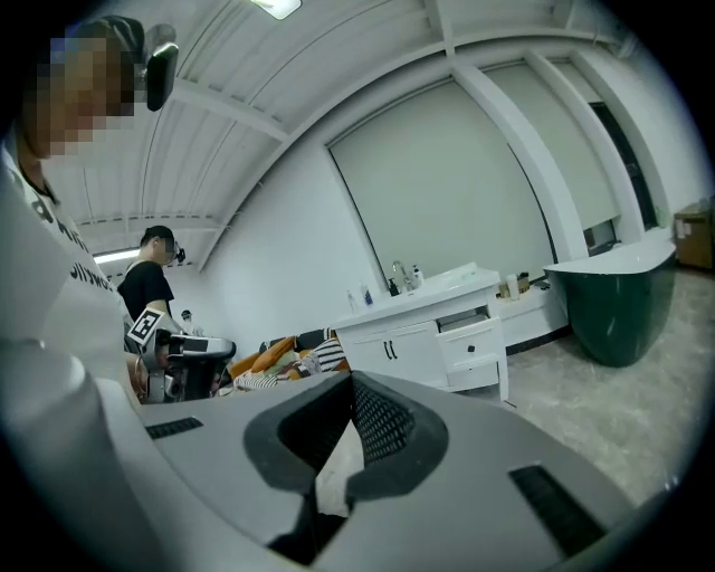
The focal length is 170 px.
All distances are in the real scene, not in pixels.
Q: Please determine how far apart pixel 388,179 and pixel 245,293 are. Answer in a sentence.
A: The Euclidean distance from pixel 388,179 to pixel 245,293 measures 256.5 cm.
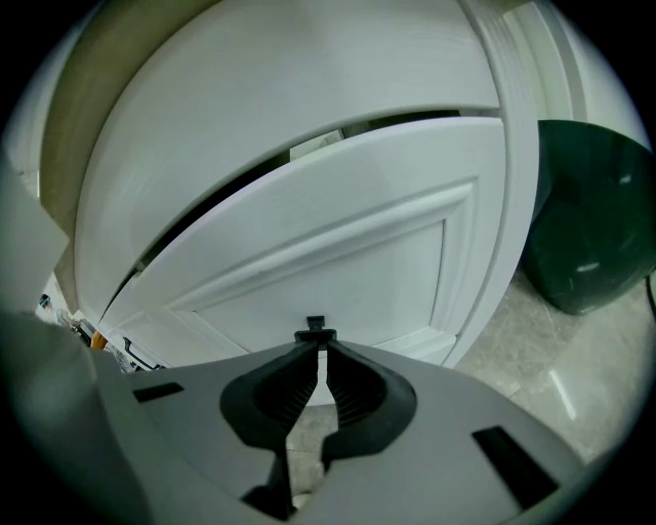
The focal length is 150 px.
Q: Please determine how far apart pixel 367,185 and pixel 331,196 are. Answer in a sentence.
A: The Euclidean distance from pixel 367,185 to pixel 331,196 measures 1.9 cm.
